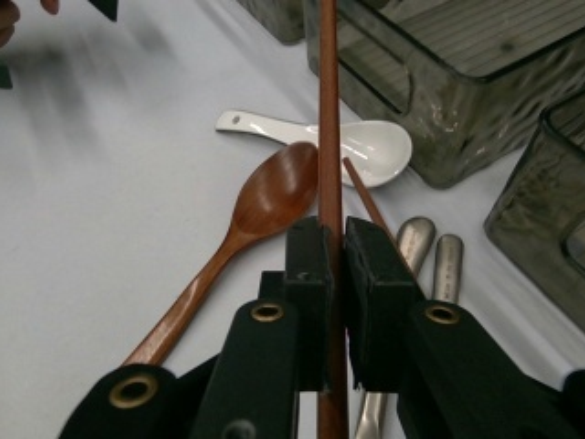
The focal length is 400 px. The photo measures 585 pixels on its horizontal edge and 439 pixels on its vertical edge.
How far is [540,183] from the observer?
157mm

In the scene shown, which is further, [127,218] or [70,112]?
[70,112]

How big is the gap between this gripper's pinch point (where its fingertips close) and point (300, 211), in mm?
104

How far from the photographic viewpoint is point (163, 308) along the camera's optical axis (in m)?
0.205

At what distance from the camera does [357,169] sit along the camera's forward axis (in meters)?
0.227

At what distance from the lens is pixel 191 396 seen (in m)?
0.063

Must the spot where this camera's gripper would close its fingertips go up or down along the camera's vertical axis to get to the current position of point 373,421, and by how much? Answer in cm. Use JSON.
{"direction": "down", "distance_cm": 7.6}

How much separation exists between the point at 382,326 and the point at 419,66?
0.148 m

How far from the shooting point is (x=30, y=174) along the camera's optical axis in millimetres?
272

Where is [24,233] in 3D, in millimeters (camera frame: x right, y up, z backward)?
(-166, -8, -244)

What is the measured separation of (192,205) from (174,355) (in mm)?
89

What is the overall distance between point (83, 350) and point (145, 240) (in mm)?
66

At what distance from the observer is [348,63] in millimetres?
241

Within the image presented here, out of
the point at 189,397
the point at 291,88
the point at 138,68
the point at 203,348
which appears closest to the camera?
the point at 189,397

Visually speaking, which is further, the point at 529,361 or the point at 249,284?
the point at 249,284

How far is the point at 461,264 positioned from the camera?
0.197 metres

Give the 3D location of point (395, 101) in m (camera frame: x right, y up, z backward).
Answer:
(0.056, 0.064, -0.215)

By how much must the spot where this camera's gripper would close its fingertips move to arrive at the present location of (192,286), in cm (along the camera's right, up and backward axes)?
(-5.9, -2.5, -8.6)

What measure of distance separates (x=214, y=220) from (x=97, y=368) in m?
0.096

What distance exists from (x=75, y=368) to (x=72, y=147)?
6.38 inches

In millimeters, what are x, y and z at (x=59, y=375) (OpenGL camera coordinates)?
(-114, -77, -192)

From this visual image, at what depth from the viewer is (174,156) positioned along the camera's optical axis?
26.5 cm

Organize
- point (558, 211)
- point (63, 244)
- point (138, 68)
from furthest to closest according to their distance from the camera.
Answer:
point (138, 68) > point (63, 244) > point (558, 211)

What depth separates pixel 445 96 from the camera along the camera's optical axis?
7.09 inches

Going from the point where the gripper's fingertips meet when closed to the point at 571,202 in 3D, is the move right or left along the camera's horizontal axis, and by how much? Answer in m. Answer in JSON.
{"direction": "right", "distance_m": 0.096}

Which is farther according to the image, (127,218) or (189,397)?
(127,218)

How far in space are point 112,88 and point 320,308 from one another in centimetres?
30.7
